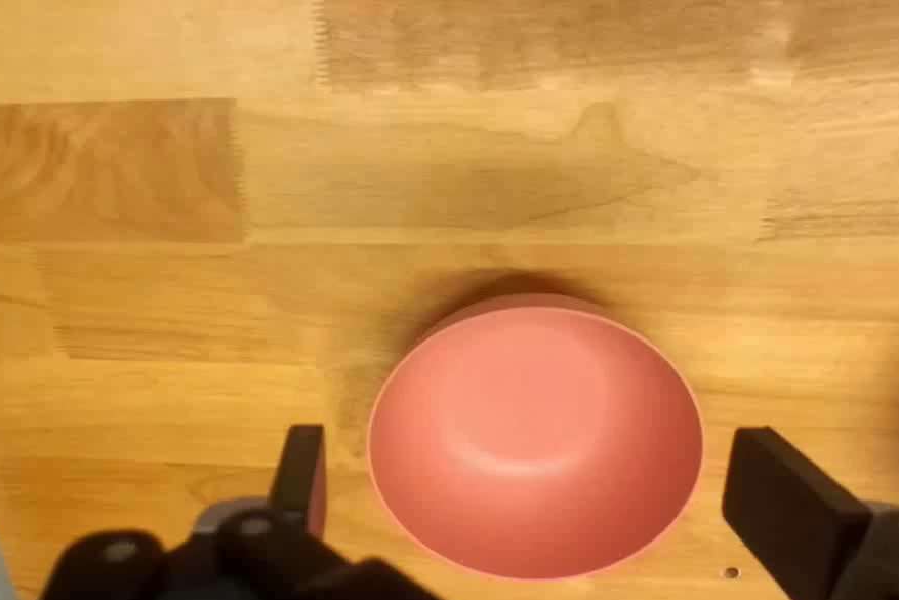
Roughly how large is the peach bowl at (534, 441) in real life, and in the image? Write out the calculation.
Actual size ≈ 17.1 cm
Opposite edges: (398, 365), (674, 522)
Size in the image = √((674 - 398)² + (522 - 365)²) = 318 px
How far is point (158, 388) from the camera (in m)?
0.471
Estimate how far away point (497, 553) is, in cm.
44.2
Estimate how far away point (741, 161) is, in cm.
36.4
